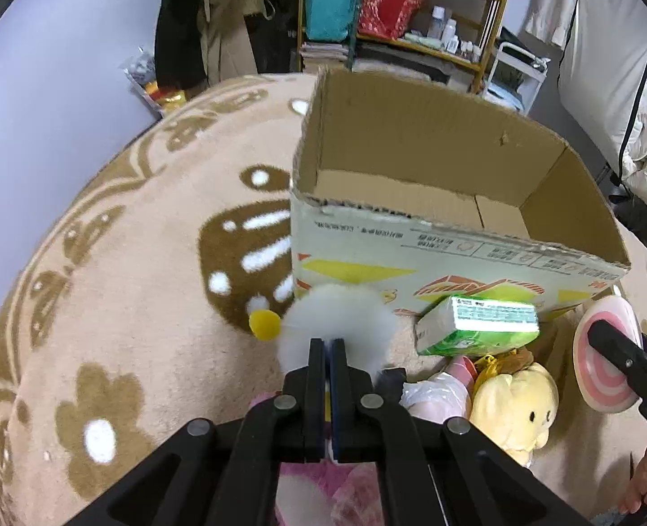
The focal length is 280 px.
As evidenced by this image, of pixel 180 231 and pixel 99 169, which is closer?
pixel 180 231

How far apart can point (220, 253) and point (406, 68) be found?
1.053 metres

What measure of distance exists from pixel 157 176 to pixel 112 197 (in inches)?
2.96

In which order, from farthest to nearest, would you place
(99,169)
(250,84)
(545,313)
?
(99,169) → (250,84) → (545,313)

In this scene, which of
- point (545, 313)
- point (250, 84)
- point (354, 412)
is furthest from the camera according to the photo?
point (250, 84)

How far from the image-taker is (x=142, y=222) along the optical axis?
22.1cm

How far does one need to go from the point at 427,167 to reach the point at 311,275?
0.562 feet

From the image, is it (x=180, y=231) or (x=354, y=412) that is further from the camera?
(x=180, y=231)

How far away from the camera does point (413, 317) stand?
0.198 meters

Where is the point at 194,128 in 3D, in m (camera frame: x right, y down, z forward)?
(-0.184, -0.193, 0.332)

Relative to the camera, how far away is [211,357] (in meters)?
0.171

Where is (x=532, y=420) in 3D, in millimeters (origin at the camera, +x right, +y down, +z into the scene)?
(129, 95, 113)

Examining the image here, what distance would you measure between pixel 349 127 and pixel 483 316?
0.582 feet

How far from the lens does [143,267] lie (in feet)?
0.651

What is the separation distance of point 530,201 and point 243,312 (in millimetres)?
312

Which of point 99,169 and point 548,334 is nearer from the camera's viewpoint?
point 548,334

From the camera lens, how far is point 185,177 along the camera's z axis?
0.251 meters

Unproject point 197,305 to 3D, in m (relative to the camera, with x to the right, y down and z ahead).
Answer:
(-0.092, 0.030, 0.187)

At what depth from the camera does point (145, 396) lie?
148mm

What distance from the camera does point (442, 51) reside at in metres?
0.712

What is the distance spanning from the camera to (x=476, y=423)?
0.383ft

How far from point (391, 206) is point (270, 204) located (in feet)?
0.354

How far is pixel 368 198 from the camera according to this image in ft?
0.807
